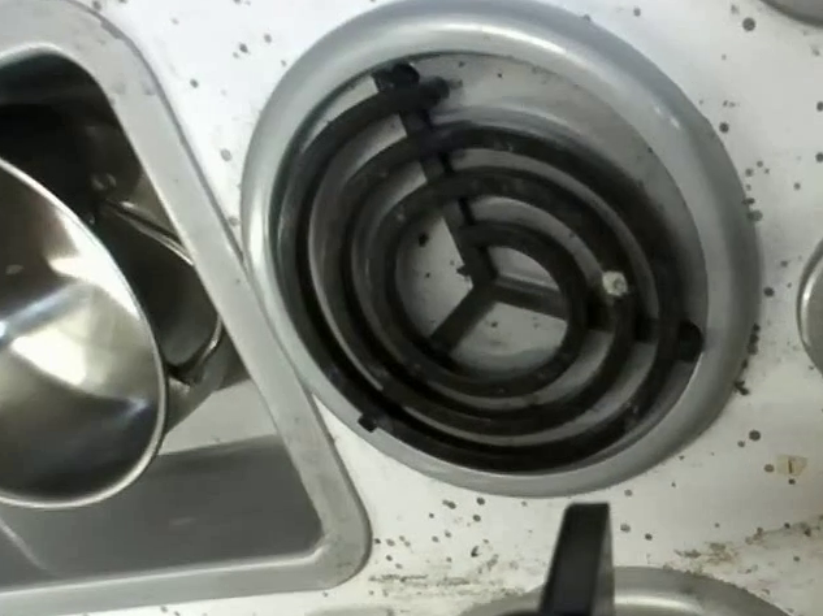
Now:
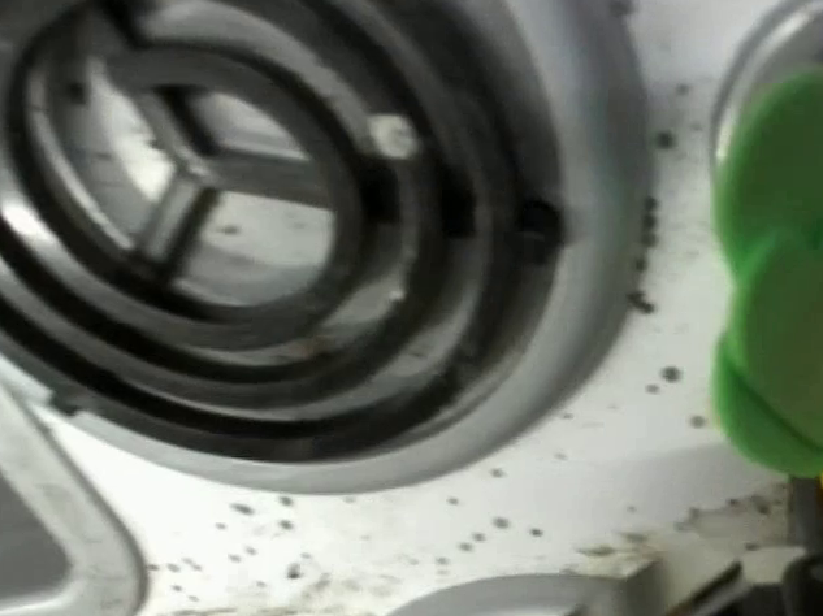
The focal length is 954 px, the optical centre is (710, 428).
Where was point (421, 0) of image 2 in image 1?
[640, 206]
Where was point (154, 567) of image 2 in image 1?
[377, 541]
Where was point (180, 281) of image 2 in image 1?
[454, 351]
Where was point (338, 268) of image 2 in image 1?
[564, 354]
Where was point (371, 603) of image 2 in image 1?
[523, 580]
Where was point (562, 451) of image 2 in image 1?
[674, 481]
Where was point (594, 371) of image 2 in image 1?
[707, 429]
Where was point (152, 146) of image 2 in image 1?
[460, 272]
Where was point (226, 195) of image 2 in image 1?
[496, 304]
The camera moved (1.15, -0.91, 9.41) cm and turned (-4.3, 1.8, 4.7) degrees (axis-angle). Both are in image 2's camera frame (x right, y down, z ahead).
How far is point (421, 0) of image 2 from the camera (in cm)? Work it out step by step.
In image 1: (640, 206)
Lens distortion: small
Without the rotation = (640, 206) rotated by (4.3, -1.8, -4.7) degrees = (587, 136)
Shift in x = 587 - 421 = 166 px
Pixels from centre = 587 - 710 = -123 px
Depth = (focal length * move right - pixels from centre * move ahead) / shift = (954 * 1.15 - (-123) * 9.41) / 166 = (1097.1 - (-1157.43)) / 166 = 2254.53 / 166 = 13.6 cm
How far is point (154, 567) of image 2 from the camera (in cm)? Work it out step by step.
In image 1: (377, 541)
Lens distortion: small
Without the rotation = (377, 541) rotated by (4.3, -1.8, -4.7) degrees = (353, 498)
Shift in x = 353 - 154 = 199 px
Pixels from centre = 353 - 710 = -357 px
Depth = (focal length * move right - pixels from centre * move ahead) / shift = (954 * 1.15 - (-357) * 9.41) / 199 = (1097.1 - (-3359.37)) / 199 = 4456.47 / 199 = 22.4 cm
